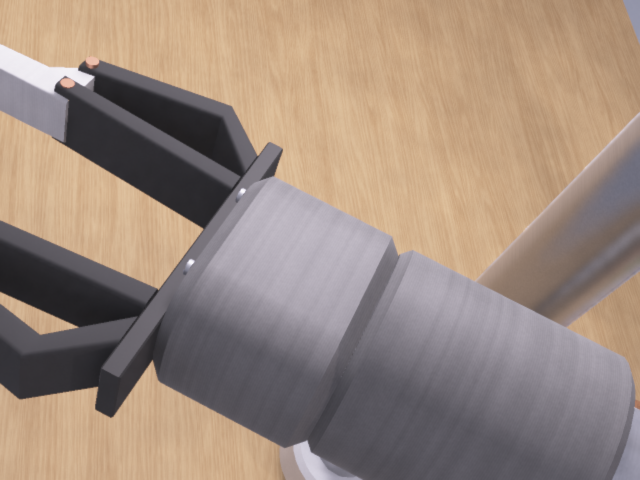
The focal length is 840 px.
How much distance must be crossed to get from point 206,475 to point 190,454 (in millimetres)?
19

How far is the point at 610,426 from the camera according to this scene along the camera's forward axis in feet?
0.739

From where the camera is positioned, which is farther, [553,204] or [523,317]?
[553,204]

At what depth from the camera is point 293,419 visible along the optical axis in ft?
0.759

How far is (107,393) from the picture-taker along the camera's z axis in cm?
22.7

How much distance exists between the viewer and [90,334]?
0.735ft

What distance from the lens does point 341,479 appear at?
0.592 meters

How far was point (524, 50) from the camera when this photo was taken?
3.241 ft

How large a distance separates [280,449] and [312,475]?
41mm

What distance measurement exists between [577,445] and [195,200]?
14.2cm

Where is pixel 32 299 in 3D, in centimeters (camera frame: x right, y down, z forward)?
(-8.5, 1.8, 24.9)

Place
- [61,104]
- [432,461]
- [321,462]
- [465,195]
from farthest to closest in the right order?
1. [465,195]
2. [321,462]
3. [61,104]
4. [432,461]

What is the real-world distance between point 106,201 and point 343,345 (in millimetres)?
473

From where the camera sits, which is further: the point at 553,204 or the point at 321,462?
the point at 321,462

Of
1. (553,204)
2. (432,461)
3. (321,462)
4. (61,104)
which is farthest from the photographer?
(321,462)

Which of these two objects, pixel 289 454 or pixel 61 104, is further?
pixel 289 454

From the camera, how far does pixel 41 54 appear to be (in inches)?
27.89

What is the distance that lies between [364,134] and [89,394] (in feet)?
1.222

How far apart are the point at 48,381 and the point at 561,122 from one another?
81.9 centimetres

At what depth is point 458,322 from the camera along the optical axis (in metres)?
0.232

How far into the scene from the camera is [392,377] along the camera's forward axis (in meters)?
0.225

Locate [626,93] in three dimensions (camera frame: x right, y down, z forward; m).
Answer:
(0.376, -0.180, 1.030)

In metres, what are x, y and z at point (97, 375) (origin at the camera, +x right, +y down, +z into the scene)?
(-0.062, 0.038, 0.234)
